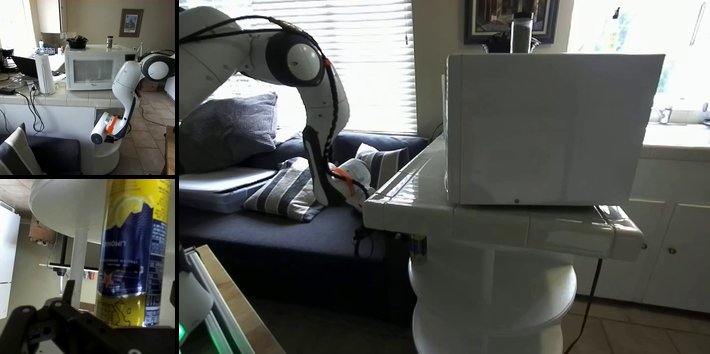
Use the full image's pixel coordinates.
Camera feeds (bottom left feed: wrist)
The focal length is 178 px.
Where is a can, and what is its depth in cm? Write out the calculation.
Location: (130, 256)
Edge pixels: (101, 249), (165, 255)
Span in pixels = √((165 - 101)² + (255 - 249)²) = 64 px
Actual span ≈ 5.2 cm
Depth = focal length · actual span / span in pixels = 178 · 5.2 / 64 = 14.5 cm
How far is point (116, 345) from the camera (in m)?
0.072
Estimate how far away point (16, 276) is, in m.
2.694
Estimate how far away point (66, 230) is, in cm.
45.9
